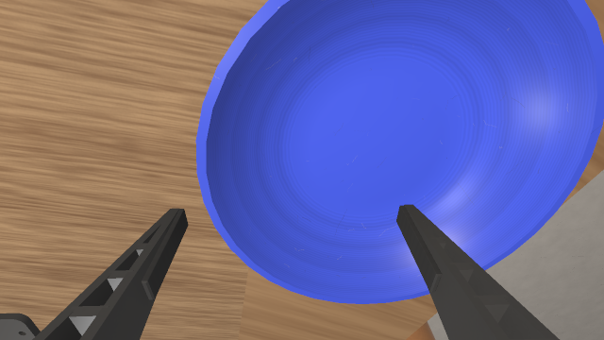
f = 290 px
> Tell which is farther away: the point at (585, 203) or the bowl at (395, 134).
The point at (585, 203) lies farther out.
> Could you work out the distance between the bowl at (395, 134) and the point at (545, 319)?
Close to 179.1 centimeters.
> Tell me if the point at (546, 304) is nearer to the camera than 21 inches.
No
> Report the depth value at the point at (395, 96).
Maybe 10.9 centimeters.
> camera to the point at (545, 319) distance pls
133.6 centimeters or so.
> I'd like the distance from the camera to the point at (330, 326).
Depth: 18.7 centimeters.
